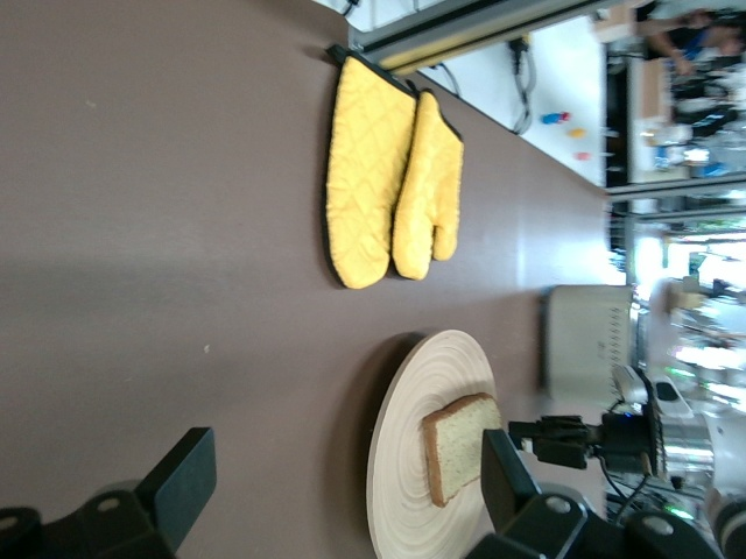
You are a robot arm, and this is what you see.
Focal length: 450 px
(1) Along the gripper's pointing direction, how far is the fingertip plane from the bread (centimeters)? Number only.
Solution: 40.4
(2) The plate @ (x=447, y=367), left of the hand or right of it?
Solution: right
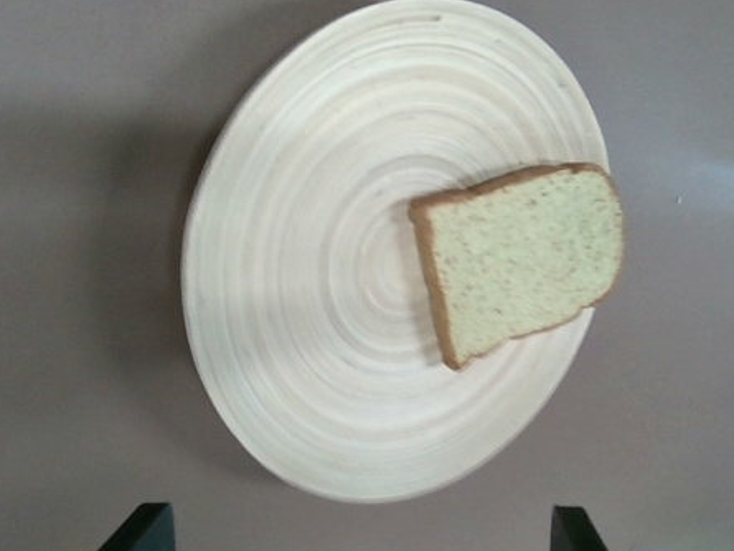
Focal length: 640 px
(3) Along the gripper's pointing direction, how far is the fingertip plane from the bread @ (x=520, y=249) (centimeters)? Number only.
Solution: 26.3
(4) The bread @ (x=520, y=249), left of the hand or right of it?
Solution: right
